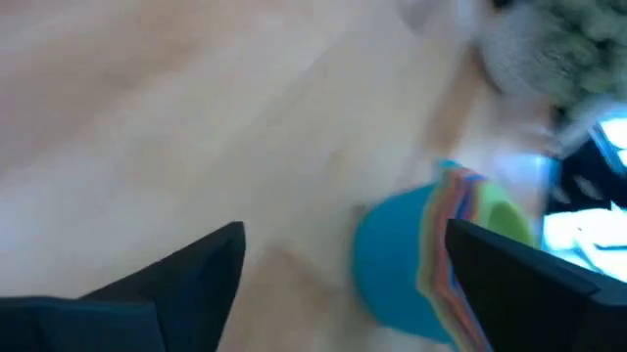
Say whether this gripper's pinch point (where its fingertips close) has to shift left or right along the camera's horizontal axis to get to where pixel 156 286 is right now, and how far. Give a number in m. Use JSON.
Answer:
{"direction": "left", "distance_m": 0.042}

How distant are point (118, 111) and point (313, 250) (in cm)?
11.4

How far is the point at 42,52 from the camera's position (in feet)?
0.40

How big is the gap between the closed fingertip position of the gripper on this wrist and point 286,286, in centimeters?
6.5

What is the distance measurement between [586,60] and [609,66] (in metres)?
0.02

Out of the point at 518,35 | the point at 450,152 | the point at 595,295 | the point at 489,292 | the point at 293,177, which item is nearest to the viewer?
the point at 595,295

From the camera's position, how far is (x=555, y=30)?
28.6cm

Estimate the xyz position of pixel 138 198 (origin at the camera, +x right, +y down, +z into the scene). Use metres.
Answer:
(-0.073, 0.008, 0.129)

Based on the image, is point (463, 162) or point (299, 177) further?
point (463, 162)

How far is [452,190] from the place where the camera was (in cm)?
15.4

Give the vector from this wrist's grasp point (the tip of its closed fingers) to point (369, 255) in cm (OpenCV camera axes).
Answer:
(1.9, 2.3, 6.5)

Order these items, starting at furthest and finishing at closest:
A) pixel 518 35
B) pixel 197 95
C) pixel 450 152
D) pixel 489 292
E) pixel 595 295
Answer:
1. pixel 518 35
2. pixel 450 152
3. pixel 197 95
4. pixel 489 292
5. pixel 595 295

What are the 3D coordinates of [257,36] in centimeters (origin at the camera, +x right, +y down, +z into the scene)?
(-3.4, -8.3, 18.4)

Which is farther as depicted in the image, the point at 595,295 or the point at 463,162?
the point at 463,162

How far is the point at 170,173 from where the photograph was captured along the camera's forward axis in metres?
0.14

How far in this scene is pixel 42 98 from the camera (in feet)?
0.39

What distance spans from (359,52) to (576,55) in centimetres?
20.6

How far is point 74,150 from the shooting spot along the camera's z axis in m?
0.12

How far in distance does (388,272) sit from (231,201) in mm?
85

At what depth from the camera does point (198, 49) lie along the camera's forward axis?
0.525 ft

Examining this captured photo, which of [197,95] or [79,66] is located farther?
[197,95]

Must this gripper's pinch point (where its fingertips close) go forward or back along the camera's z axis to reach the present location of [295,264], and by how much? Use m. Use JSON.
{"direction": "forward", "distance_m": 0.055}

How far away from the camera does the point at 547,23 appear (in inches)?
11.39

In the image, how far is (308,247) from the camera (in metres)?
0.17

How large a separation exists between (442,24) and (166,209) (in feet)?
1.07

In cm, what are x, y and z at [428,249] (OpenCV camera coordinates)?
(5.0, 3.2, 14.2)

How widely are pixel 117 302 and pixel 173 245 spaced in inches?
3.20
